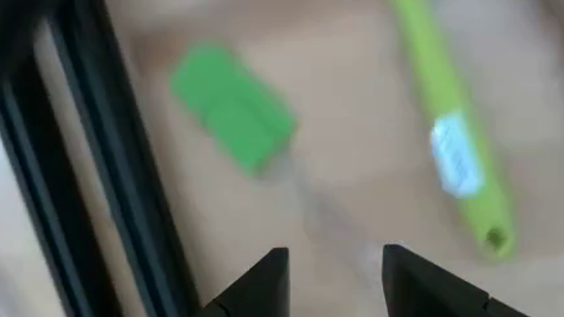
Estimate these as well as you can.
[request] To line up with the green handle at (443,107), does the gripper go right or left?
[reply] right
[request] To get the green handle at (443,107) over to the green mini spatula at (233,111), would it have to go right or left in the image?
[reply] left
[request] In the camera frame, which vertical direction should the end effector take to avoid the green handle at (443,107): down or up?
[reply] down
[request] If the gripper were moved 30mm forward, would its fingertips pass beyond the green handle at (443,107)?
[reply] no
